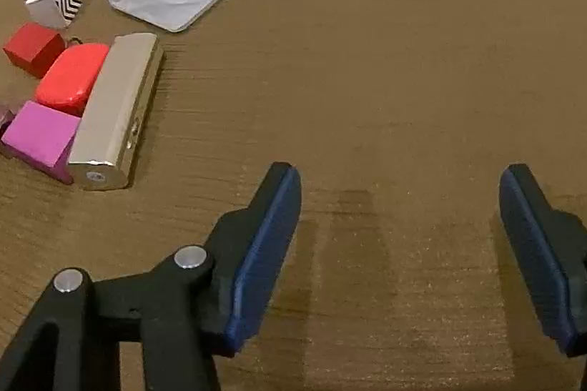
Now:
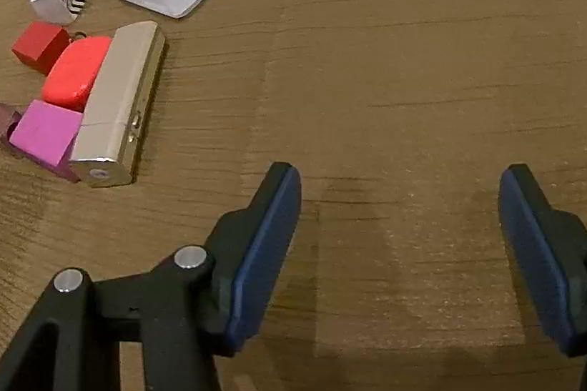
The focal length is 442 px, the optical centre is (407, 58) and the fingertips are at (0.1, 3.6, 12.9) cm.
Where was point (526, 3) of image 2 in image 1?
[509, 36]
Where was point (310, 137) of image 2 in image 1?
[304, 151]
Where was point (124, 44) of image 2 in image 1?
[123, 53]
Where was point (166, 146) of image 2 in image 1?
[162, 154]
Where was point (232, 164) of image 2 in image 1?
[228, 174]
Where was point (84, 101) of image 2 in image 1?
[81, 105]
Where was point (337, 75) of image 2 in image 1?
[329, 96]
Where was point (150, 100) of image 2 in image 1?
[147, 108]
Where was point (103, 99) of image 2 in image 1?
[102, 105]
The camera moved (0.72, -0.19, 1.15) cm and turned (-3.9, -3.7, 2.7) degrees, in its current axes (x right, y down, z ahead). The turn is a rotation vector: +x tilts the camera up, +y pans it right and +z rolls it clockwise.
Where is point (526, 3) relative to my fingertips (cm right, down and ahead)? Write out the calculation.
In image 1: (509, 36)
Lens distortion: too large to triangulate
Estimated depth ~ 17.6 cm
Right of the camera ~ 4.9 cm
Down from the camera ~ -2.3 cm
Offset = (right, down, depth) - fingertips = (4.9, -2.3, 17.6) - (0.1, 3.6, 12.9) = (4.8, -5.9, 4.7) cm
Between the fingers? no
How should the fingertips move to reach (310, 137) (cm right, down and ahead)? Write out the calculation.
In image 1: (304, 151)
Lens distortion: small
Corrected for the turn = (304, 151) rotated by (3.9, 3.7, -2.7) degrees = (338, 123)
Disparity in x = 338 - 310 = 28 px
Pixels from centre = 338 - 407 = -69 px
Depth = (focal length * move right - pixels from centre * move ahead) / disparity = (442 * 0.72 - (-69) * 1.15) / 28 = (318.24 - (-79.35)) / 28 = 397.59 / 28 = 14.2 cm
Right of the camera = (x - centre x) * depth / focal length = (310 - 407) * 14.2 / 442 = -3.1 cm
Down from the camera = (y - centre y) * depth / focal length = (137 - 58) * 14.2 / 442 = 2.5 cm
Offset = (right, down, depth) - fingertips = (-3.1, 2.5, 14.2) - (0.1, 3.6, 12.9) = (-3.2, -1.1, 1.3) cm
Between the fingers? no
